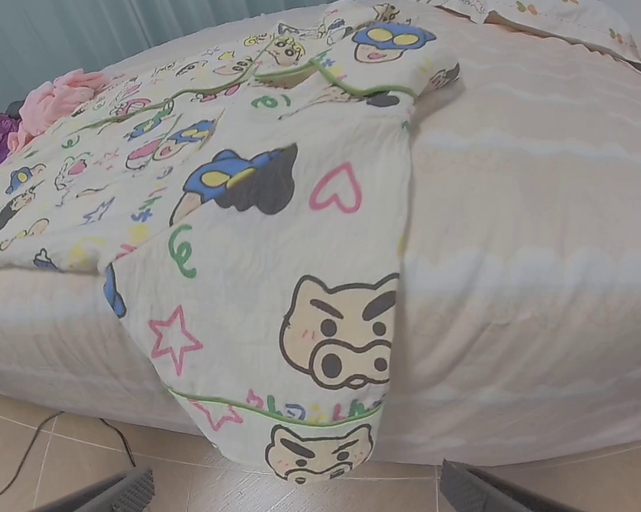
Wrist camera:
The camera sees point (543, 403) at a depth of 140 mm.
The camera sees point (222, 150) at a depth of 140 mm.
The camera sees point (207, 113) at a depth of 213 mm.
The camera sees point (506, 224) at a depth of 114 mm.
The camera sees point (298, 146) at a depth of 127 mm.
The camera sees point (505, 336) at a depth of 113 mm.
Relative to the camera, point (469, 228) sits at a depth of 114 mm.
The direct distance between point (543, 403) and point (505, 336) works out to 78 mm.
